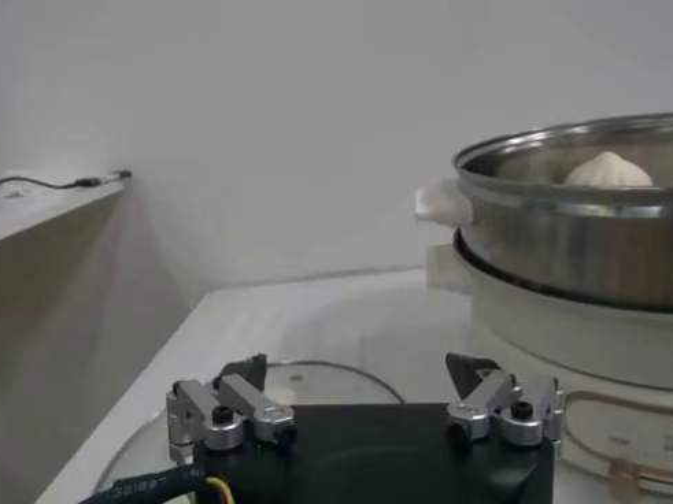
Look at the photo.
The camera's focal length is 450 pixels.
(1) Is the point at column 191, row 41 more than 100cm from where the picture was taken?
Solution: No.
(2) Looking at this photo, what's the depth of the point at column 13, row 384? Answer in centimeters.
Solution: 90.9cm.
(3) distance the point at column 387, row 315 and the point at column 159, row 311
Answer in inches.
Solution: 17.6in.
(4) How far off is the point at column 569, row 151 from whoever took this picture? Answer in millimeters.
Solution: 458mm.
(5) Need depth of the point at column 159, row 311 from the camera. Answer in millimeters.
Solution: 819mm.
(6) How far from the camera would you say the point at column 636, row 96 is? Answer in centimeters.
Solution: 61.4cm.
